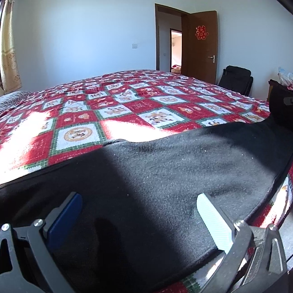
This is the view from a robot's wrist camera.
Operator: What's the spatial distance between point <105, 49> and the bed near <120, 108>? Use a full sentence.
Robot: The 3D distance between point <105, 49> and the bed near <120, 108> comes to 2.2 m.
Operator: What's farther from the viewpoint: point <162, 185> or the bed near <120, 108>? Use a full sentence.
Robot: Between the bed near <120, 108> and point <162, 185>, the one that lies farther from the camera is the bed near <120, 108>.
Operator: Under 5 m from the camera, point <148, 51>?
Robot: yes
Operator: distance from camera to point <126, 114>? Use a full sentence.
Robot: Point <126, 114> sits 0.3 m from the camera.
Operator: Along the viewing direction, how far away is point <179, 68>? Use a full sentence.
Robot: The range from the camera to point <179, 68> is 4.1 m.
